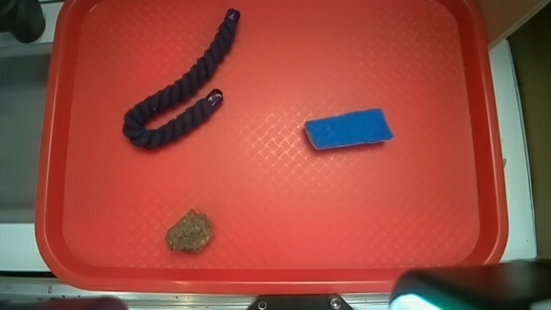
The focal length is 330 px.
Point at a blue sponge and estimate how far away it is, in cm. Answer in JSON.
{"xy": [349, 130], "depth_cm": 28.8}
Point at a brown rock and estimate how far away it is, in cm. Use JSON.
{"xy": [190, 231], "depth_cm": 26.8}
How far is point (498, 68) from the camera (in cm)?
32.7
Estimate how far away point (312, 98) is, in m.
0.305
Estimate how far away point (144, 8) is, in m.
0.311
